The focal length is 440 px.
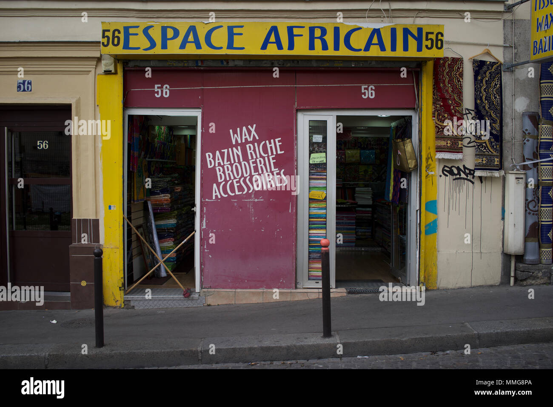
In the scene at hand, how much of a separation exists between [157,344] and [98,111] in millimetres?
3672

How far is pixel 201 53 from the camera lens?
6203mm

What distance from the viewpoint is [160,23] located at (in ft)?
20.4

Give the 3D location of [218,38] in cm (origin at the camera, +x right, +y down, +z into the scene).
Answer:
(-82, -235, 622)

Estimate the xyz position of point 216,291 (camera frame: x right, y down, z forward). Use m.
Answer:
(-0.92, 1.35, 6.68)

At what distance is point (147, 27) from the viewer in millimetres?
6195

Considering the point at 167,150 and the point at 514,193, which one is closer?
the point at 514,193

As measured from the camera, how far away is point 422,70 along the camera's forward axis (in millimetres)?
6625

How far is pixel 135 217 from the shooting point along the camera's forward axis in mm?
7523

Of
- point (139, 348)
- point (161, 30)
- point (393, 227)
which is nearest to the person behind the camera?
point (139, 348)

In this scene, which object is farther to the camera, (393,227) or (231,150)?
(393,227)

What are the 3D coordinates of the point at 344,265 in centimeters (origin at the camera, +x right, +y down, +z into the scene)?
(133, 122, 854)

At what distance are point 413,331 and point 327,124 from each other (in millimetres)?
3243

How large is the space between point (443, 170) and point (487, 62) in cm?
177

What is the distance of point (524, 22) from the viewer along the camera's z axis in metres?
6.77

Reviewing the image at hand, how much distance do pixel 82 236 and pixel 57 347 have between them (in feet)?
6.74

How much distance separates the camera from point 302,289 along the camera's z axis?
22.3 feet

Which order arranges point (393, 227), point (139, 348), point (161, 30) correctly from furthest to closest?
1. point (393, 227)
2. point (161, 30)
3. point (139, 348)

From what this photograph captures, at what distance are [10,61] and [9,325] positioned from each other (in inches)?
154

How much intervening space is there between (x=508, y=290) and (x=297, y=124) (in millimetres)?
4097

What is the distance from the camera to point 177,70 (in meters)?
6.61

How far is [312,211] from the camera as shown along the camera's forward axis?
6.84m

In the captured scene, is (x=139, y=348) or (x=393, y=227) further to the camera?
(x=393, y=227)
